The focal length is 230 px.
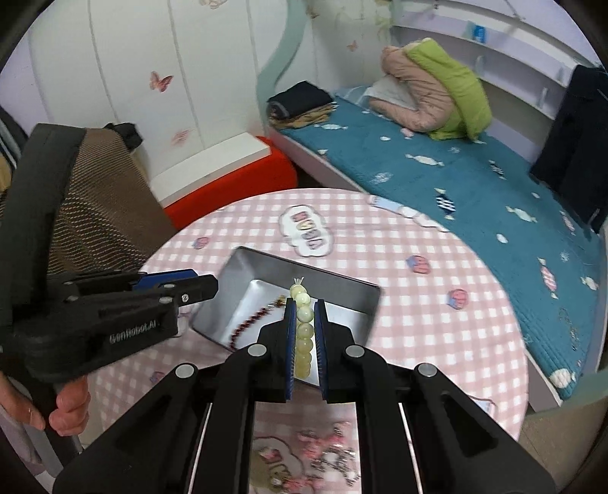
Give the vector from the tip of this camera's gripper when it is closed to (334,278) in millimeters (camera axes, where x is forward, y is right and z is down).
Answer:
(71, 25, -9)

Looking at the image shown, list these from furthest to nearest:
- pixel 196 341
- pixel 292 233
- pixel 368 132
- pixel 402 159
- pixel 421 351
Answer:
pixel 368 132
pixel 402 159
pixel 292 233
pixel 196 341
pixel 421 351

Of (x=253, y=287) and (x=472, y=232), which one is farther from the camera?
(x=472, y=232)

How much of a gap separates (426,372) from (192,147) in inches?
54.99

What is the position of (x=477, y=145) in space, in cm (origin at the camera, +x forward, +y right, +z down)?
(96.8, 98.6, -57.6)

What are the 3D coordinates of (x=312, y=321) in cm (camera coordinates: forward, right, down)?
(13.1, 0.5, 4.3)

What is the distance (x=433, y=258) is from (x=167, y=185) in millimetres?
1157

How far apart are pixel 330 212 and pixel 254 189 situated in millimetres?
885

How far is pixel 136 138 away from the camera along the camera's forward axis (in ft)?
2.625

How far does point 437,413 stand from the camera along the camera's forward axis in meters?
0.046

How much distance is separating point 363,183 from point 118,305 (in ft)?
2.736

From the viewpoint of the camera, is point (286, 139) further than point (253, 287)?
Yes

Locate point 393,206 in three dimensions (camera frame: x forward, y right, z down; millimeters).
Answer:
(327, 134, -60)

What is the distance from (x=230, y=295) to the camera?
0.770 feet

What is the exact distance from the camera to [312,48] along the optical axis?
3.404 feet

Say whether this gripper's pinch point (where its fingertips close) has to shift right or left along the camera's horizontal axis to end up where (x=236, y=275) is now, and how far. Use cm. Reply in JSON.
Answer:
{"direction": "left", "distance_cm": 7.1}

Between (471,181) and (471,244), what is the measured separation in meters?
0.376

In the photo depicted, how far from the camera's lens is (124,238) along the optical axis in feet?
1.605

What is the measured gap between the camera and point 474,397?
0.521ft

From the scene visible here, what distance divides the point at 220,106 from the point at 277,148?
415 millimetres

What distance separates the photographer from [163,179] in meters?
1.043

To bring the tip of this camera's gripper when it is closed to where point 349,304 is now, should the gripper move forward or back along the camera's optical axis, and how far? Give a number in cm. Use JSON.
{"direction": "forward", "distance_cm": 10.2}

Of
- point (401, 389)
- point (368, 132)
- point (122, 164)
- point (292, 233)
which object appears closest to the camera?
point (401, 389)

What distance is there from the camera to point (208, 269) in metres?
0.293

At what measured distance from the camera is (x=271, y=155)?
3.624ft

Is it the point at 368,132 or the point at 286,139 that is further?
the point at 286,139

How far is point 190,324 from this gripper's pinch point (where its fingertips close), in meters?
0.113
